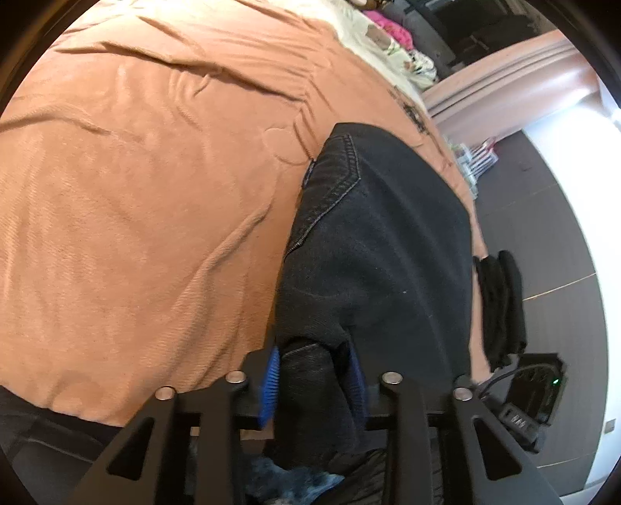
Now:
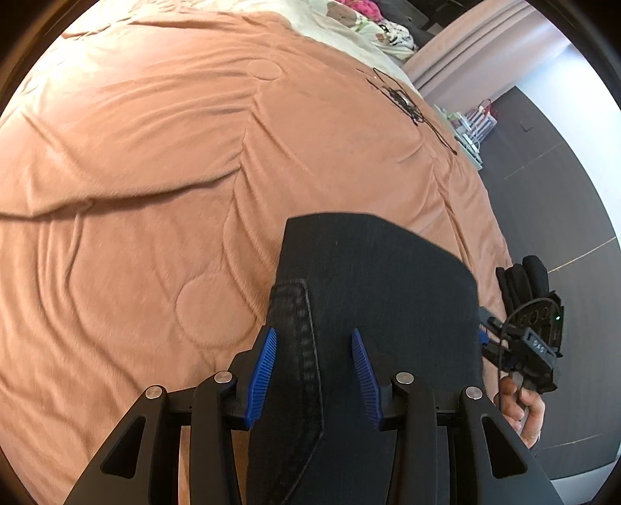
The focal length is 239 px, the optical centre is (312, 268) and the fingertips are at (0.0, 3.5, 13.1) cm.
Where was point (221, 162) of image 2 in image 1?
[294, 93]
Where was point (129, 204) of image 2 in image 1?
[242, 85]
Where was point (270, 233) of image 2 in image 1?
[321, 131]
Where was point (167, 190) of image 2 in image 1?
[266, 89]
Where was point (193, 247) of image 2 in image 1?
[277, 117]
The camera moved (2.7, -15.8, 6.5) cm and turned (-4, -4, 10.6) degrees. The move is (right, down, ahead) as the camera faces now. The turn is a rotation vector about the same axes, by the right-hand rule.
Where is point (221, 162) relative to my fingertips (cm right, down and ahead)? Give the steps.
Same point in image 1: (294, 93)
Lens distortion: too large to triangulate
Depth by eye ≈ 18.3 cm
Right of the camera ≈ -7.9 cm
Down from the camera ≈ -9.2 cm
Offset = (right, down, depth) - fingertips = (-7.9, -9.2, 18.3) - (0.0, 3.5, 13.1) = (-7.9, -12.7, 5.2) cm
Between the fingers? no
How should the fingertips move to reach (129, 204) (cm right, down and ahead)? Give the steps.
Same point in image 1: (242, 85)
Lens distortion: too large to triangulate
Depth by eye ≈ 13.1 cm
Right of the camera ≈ -13.3 cm
Down from the camera ≈ -4.6 cm
Offset = (right, down, depth) - fingertips = (-13.3, -4.6, 13.1) - (0.0, 3.5, 13.1) = (-13.3, -8.1, 0.0) cm
Between the fingers? no
